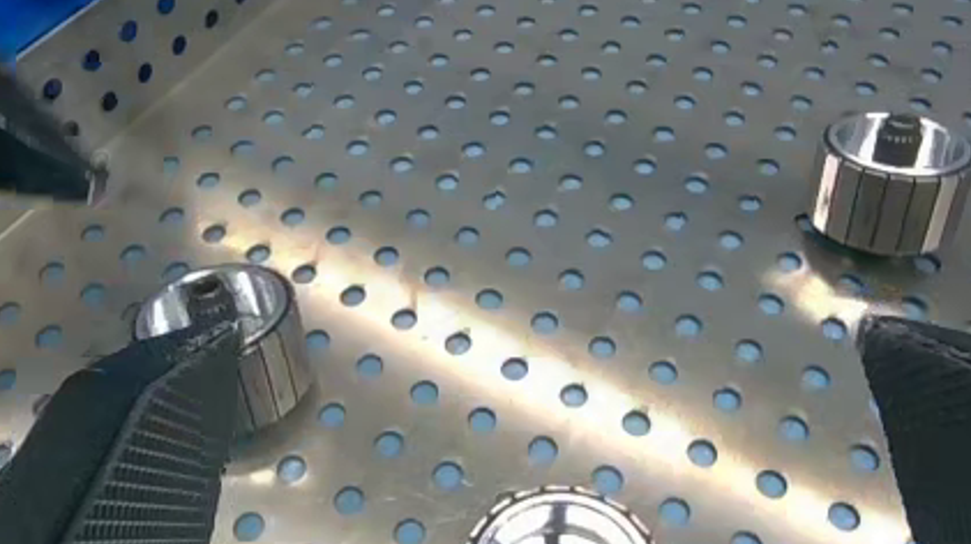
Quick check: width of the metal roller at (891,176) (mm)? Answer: approximately 36 millimetres
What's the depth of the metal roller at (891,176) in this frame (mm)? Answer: approximately 226 millimetres
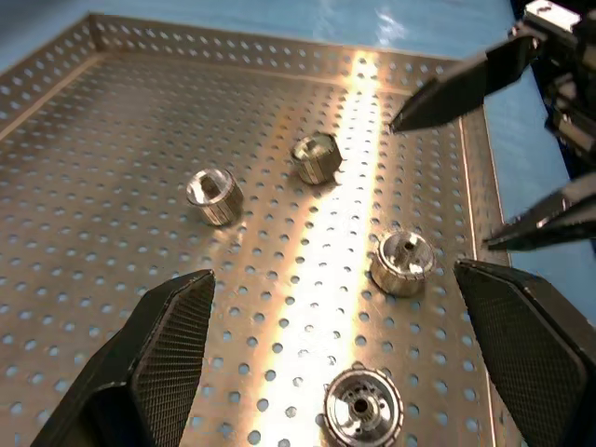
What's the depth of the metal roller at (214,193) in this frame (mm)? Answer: approximately 267 millimetres
